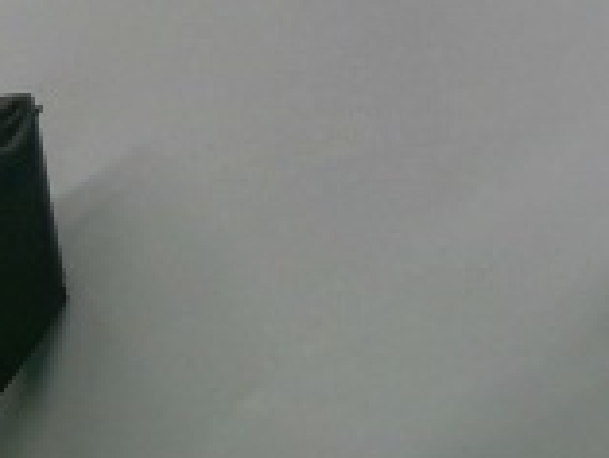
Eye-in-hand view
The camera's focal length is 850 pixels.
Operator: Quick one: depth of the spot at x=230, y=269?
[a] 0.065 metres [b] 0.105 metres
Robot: b
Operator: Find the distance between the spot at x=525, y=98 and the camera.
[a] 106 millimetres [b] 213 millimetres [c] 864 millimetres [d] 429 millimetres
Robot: a
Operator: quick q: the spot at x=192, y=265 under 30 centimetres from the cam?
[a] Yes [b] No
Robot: a
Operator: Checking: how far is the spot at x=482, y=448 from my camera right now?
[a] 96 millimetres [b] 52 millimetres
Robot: a
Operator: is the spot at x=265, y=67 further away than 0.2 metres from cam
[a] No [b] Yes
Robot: a
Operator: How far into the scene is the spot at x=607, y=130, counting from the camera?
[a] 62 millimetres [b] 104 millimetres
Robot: b
